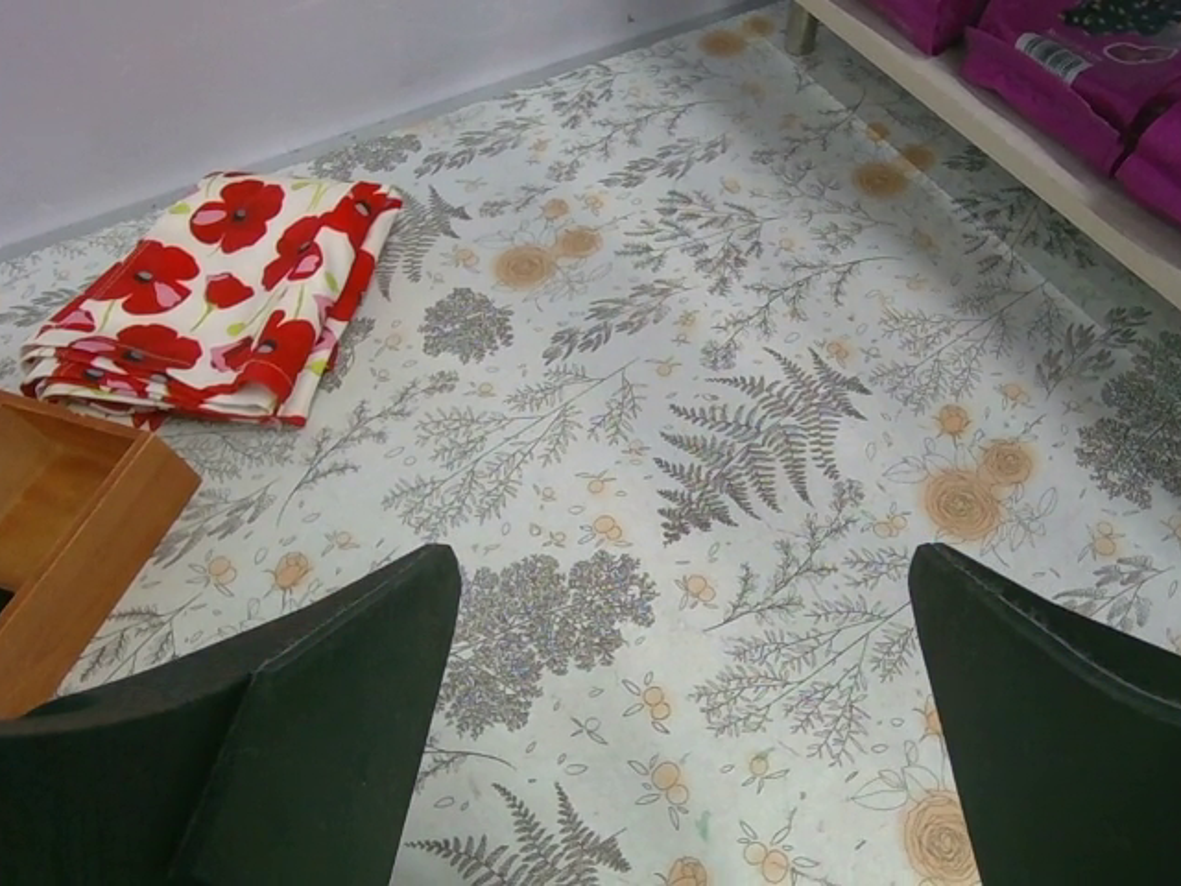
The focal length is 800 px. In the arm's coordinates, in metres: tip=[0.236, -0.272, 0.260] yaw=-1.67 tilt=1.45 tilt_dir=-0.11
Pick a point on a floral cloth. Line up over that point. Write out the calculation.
Floral cloth: pixel (198, 333)
Spot straight below the gripper: (677, 790)
Error right in the picture ≈ -0.283 m
Error up in the picture ≈ 0.243 m
Picture right, in the arm's axes = (cos(yaw), sin(yaw)) = (cos(-1.67), sin(-1.67)) = (-0.099, -0.995)
Picture up, in the arm's axes = (-sin(yaw), cos(yaw)) = (0.995, -0.099)
Move = error right * picture right + error up * picture up = -0.283 * (-0.099, -0.995) + 0.243 * (0.995, -0.099) = (0.270, 0.258) m
Target = tip + move = (0.236, -0.272) + (0.270, 0.258) = (0.506, -0.014) m
Length of the move = sqrt(0.270^2 + 0.258^2) = 0.373 m
Lined up to begin with (within 0.02 m)? 0.373 >= 0.02, so no
